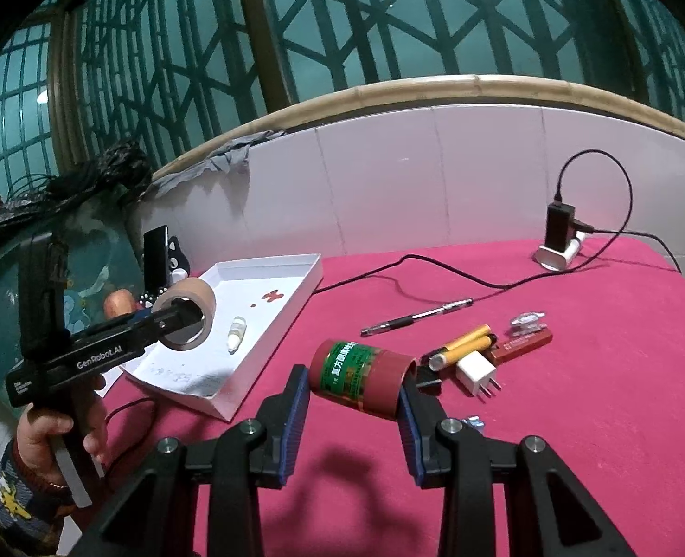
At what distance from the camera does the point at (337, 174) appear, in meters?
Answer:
0.479 m
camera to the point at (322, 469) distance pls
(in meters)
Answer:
0.200 m
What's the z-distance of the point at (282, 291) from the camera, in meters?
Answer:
0.475 m
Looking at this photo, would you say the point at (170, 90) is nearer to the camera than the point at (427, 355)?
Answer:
nope
